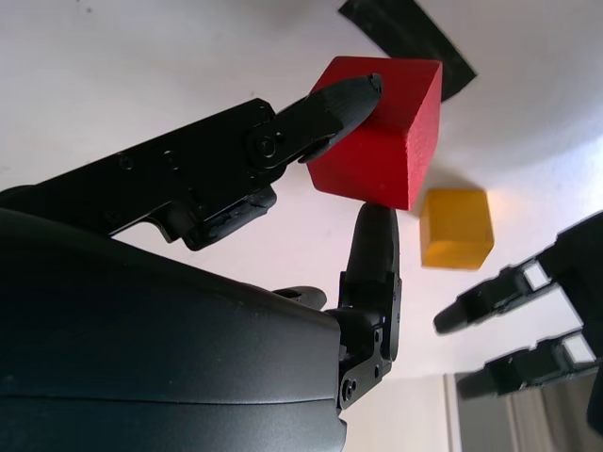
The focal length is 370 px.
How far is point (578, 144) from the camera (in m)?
0.243
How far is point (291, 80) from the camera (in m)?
0.232
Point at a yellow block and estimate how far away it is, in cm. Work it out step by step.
Pixel: (457, 237)
Opposite edges: (456, 190), (456, 268)
Size in pixels = 268 − 190 = 78 px
True size ≈ 6.3 cm
Depth = focal length × true size / size in pixels = 370 × 6.3 / 78 = 29.9 cm
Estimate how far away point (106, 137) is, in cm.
29.5
